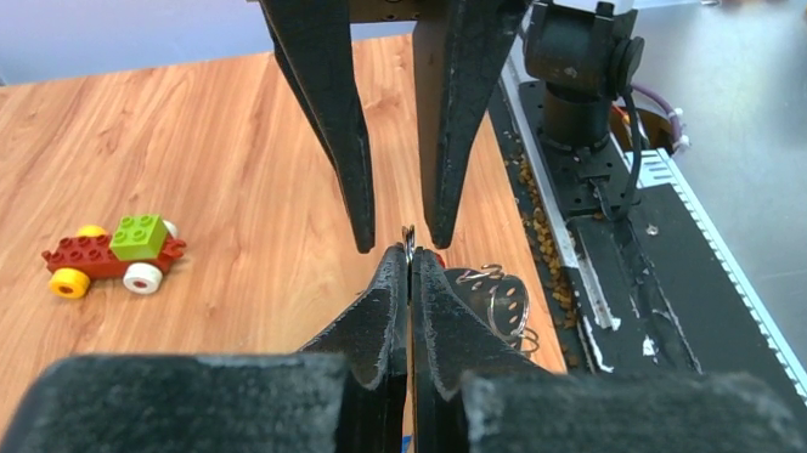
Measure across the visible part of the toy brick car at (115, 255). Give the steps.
Physical size ≈ 11.2 cm
Opposite edges: (45, 260), (182, 252)
Size in the image = √((182 - 45)² + (260 - 252)²) = 137 px
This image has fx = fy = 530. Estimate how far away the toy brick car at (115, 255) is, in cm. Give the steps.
Depth = focal length · physical size / size in the image = 530 · 11.2 / 137 = 43.3 cm
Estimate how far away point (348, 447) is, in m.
0.035
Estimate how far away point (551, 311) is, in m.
0.410
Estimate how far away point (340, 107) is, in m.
0.132
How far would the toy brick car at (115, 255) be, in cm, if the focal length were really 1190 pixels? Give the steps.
Depth = focal length · physical size / size in the image = 1190 · 11.2 / 137 = 97.3 cm
